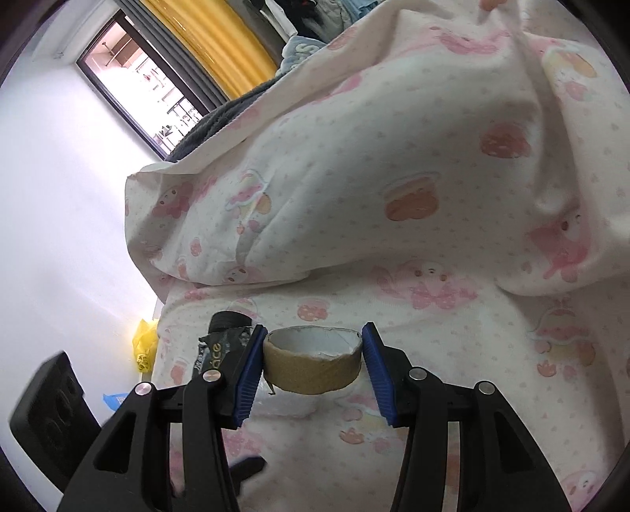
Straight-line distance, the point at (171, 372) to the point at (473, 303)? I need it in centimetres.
30.4 cm
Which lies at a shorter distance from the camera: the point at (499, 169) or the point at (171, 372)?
the point at (499, 169)
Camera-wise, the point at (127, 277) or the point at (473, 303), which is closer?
the point at (473, 303)
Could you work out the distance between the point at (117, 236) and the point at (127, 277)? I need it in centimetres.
28.6 cm
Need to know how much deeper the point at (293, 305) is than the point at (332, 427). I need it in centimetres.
8.6 cm
